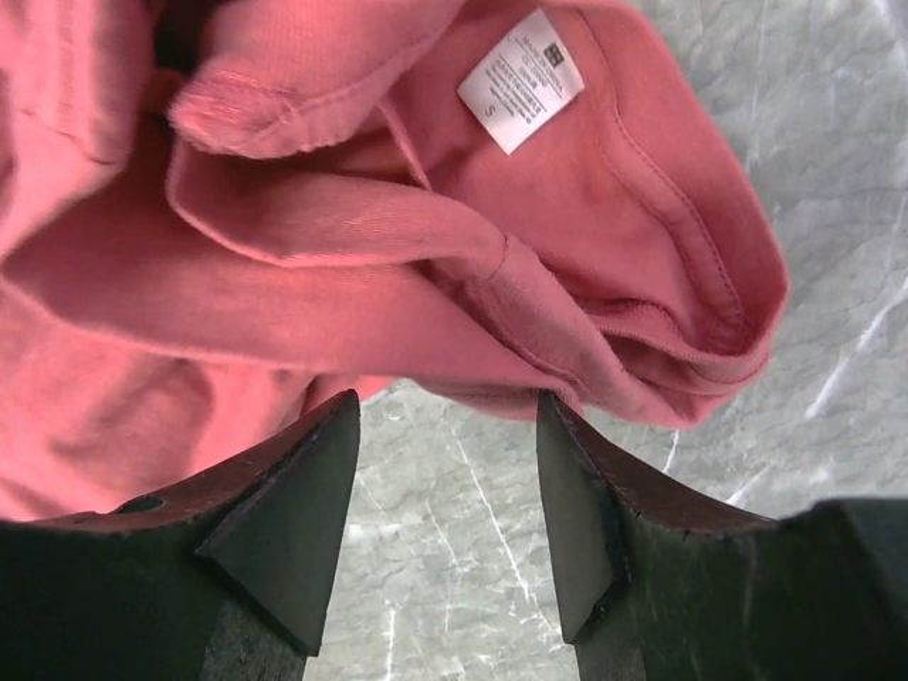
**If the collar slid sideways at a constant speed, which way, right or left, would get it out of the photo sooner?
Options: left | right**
right

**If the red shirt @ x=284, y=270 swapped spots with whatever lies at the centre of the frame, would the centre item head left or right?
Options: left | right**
left

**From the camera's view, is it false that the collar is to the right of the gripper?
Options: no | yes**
no

